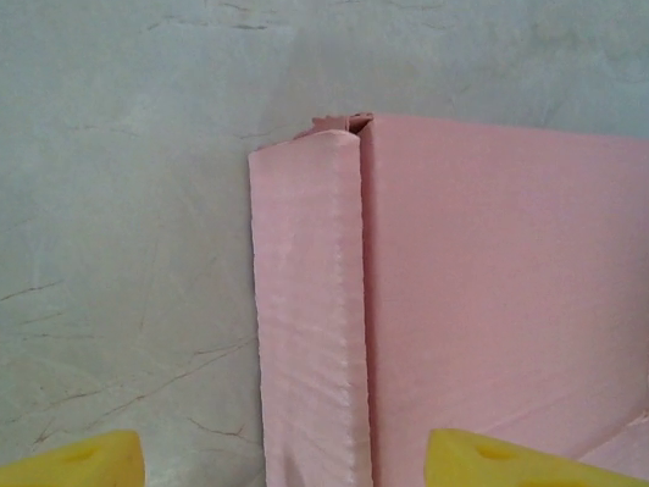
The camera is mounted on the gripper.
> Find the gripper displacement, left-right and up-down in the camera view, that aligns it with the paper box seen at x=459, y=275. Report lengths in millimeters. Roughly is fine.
About 42 mm to the right and 22 mm up.
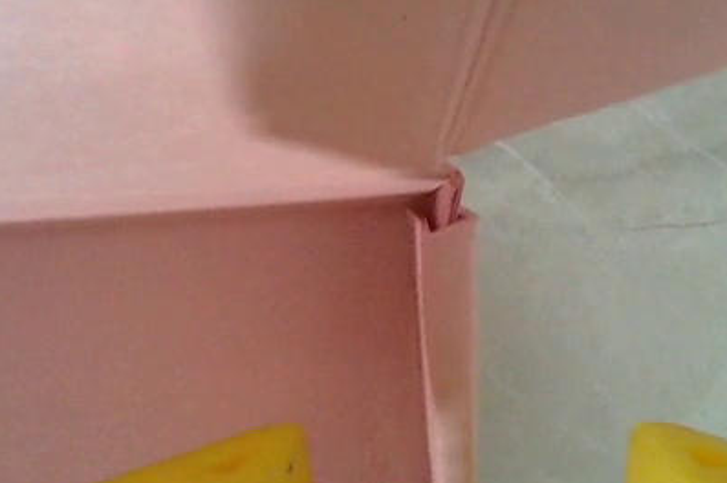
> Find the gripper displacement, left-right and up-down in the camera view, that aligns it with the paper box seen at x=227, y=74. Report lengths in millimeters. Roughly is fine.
About 41 mm to the left and 36 mm up.
